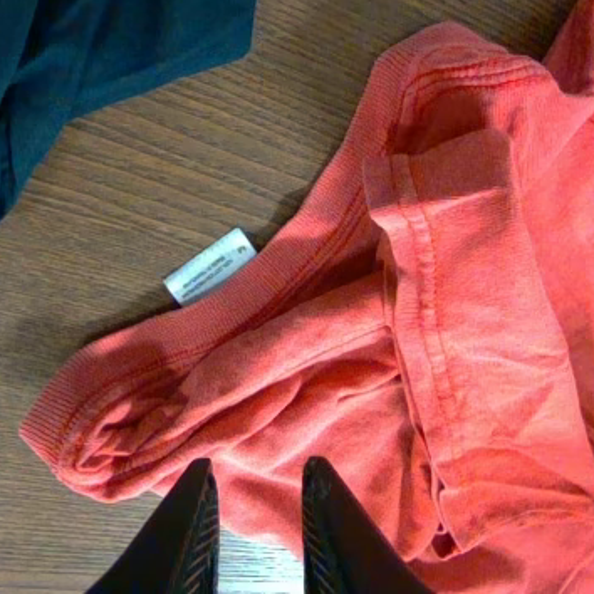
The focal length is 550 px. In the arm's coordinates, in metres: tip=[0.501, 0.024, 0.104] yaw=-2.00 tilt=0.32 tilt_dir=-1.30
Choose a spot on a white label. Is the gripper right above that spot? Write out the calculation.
White label: at (210, 265)
Going straight down, the gripper lands at: (192, 316)
Gap right in the picture ≈ 0.008 m
Gap up in the picture ≈ 0.017 m
Picture right, in the arm's axes = (cos(yaw), sin(yaw)) = (cos(-2.00), sin(-2.00)) = (-0.416, -0.909)
Picture up, in the arm's axes = (-sin(yaw), cos(yaw)) = (0.909, -0.416)
Move = gap right · picture right + gap up · picture up = 0.008 · (-0.416, -0.909) + 0.017 · (0.909, -0.416) = (0.012, -0.014) m
New position = tip + move = (0.501, 0.024) + (0.012, -0.014) = (0.513, 0.010) m
Distance to move = √(0.012² + (-0.014)²) = 0.018 m
Lined up (within 0.02 m)? 0.018 < 0.02, so yes
